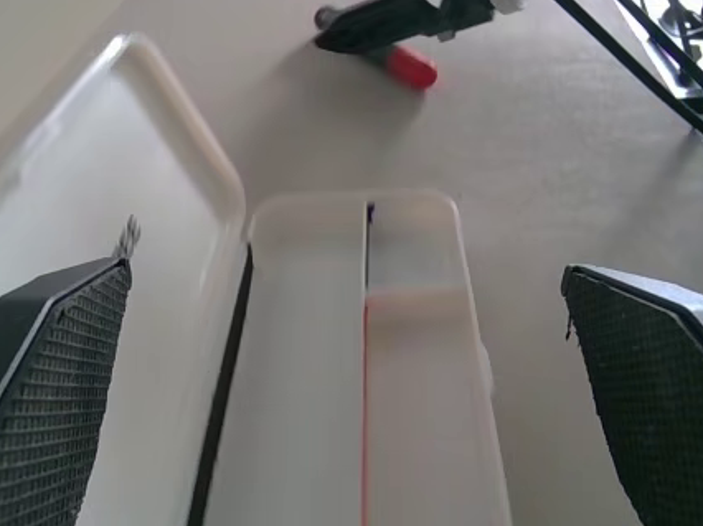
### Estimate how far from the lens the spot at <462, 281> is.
25.2 cm

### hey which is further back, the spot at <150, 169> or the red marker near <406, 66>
the red marker near <406, 66>

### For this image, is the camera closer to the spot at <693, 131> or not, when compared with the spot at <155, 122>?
no

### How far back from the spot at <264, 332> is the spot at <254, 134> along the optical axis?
11.9 cm

